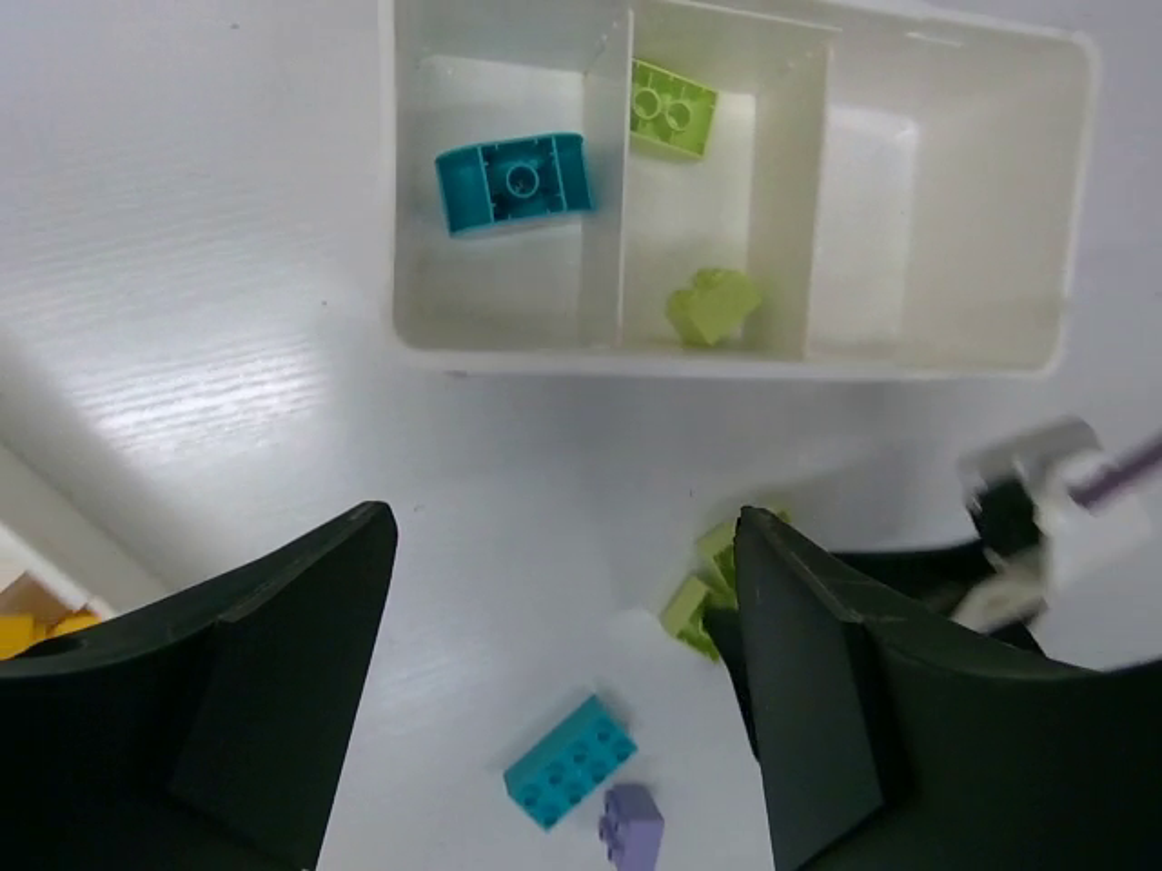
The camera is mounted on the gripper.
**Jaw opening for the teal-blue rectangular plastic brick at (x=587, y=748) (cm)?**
3.5 centimeters

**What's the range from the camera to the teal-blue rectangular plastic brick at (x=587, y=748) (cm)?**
36.1 centimeters

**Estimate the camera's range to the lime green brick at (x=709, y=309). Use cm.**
32.4 centimeters

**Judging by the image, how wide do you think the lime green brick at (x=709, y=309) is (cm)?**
4.1 centimeters

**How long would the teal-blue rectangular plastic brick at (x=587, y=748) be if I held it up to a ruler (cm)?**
6.3 centimeters

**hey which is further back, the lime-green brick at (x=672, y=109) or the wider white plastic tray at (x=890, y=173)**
the wider white plastic tray

